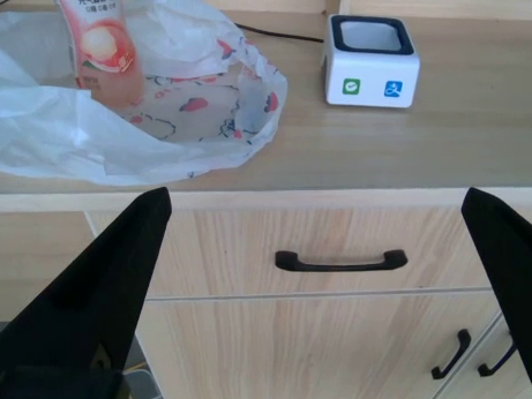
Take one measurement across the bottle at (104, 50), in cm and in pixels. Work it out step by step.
Actual span ≈ 5.9 cm
Opposite edges: (73, 58), (132, 43)
Apparent span = √((132 − 73)² + (58 − 43)²) = 61 px
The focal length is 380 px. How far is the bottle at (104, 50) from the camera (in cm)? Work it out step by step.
Distance = focal length × actual span / apparent span = 380 × 5.9 / 61 = 36.8 cm
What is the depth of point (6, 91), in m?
0.23
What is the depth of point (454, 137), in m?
0.40
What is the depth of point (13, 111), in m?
0.23
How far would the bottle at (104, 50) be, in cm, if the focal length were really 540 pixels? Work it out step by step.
Distance = focal length × actual span / apparent span = 540 × 5.9 / 61 = 52.2 cm
